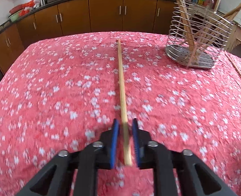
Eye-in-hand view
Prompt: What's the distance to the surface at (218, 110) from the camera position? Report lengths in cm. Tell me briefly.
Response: 14 centimeters or so.

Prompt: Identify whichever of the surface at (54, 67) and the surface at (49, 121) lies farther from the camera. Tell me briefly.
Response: It's the surface at (54, 67).

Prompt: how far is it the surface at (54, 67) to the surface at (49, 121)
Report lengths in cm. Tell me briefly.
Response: Best guess: 12 centimeters.

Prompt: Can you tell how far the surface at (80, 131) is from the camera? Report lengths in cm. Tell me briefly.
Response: The depth is 12 centimeters.

